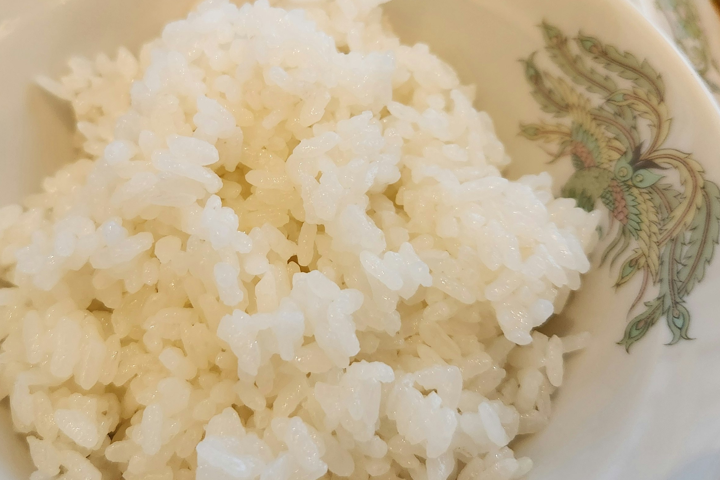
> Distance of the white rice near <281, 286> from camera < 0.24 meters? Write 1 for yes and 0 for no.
1
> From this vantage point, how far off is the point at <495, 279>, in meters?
about 0.127 meters
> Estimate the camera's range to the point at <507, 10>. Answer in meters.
about 0.151 meters
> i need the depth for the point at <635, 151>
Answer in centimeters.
about 13.4 centimeters
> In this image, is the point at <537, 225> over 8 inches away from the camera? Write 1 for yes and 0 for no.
0
